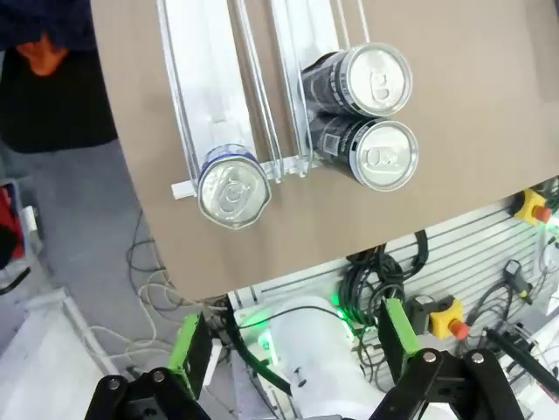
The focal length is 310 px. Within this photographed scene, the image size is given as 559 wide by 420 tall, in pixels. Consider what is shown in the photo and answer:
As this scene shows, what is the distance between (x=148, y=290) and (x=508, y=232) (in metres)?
1.410

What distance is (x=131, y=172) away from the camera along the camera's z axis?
0.325 metres

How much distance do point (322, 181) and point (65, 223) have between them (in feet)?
4.212

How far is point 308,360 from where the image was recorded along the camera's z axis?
45.6cm

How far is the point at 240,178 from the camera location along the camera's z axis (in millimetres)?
212

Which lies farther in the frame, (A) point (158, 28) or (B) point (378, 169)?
(A) point (158, 28)

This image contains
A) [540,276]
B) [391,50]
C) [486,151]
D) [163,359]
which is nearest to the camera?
[391,50]

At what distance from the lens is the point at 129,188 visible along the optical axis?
1.184m

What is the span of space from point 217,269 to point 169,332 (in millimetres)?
1249

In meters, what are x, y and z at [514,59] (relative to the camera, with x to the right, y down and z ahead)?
(0.375, -0.275, 0.370)

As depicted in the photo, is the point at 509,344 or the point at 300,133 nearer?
the point at 300,133

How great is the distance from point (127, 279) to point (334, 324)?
1.119m

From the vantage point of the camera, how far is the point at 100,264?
1256mm

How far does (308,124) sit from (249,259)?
0.179 metres

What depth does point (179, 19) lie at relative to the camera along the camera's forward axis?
0.274 meters

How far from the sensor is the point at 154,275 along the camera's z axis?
1.324 m

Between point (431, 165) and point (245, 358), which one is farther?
point (245, 358)

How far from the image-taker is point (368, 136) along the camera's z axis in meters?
0.218

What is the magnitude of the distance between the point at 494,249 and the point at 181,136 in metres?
0.751

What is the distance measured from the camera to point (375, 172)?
229 mm

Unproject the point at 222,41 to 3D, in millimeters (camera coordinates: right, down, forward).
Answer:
(-68, -196, 292)

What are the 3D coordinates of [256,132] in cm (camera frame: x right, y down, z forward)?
(-3.3, -10.4, 33.8)

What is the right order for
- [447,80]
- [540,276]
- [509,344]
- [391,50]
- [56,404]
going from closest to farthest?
[391,50] → [447,80] → [509,344] → [540,276] → [56,404]
